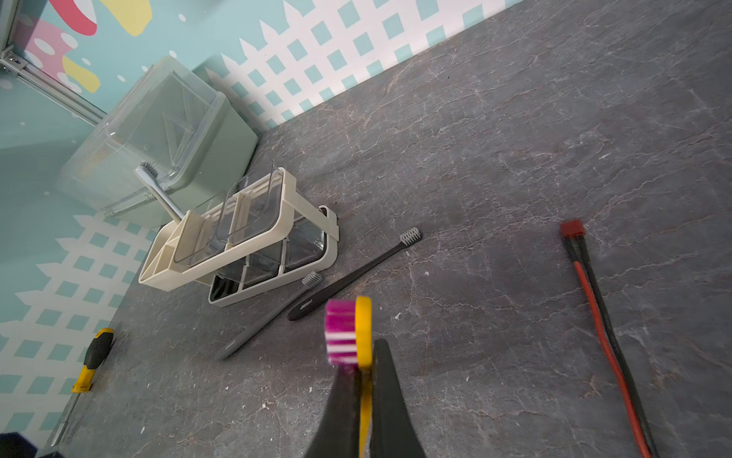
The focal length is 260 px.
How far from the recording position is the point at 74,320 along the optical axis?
0.596 m

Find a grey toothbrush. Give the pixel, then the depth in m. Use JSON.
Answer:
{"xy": [269, 317], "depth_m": 0.330}

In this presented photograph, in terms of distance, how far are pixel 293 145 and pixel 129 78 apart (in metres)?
0.449

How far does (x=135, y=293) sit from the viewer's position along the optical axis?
0.599 metres

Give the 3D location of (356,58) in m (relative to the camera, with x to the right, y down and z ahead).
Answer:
(-0.007, -0.301, 0.506)

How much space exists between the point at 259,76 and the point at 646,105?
613mm

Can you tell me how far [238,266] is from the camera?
1.073 ft

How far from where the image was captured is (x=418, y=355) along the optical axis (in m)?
0.223

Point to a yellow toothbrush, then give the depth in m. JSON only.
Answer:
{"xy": [363, 317], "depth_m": 0.091}

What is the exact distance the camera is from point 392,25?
454 mm

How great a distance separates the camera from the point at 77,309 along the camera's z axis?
0.603 m

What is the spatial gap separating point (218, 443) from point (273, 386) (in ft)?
0.293

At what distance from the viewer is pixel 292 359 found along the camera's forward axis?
288mm

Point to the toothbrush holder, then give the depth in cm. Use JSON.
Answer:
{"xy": [290, 189], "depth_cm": 27.9}

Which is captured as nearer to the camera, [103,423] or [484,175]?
[484,175]

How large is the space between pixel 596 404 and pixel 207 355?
1.401ft

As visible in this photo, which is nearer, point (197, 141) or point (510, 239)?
point (510, 239)

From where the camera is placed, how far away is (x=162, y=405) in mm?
367

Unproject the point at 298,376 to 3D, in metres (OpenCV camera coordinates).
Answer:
(-0.066, 0.154, 0.274)

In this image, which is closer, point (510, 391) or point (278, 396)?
point (510, 391)

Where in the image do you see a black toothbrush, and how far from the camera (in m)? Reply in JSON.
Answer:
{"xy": [353, 273], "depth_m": 0.294}
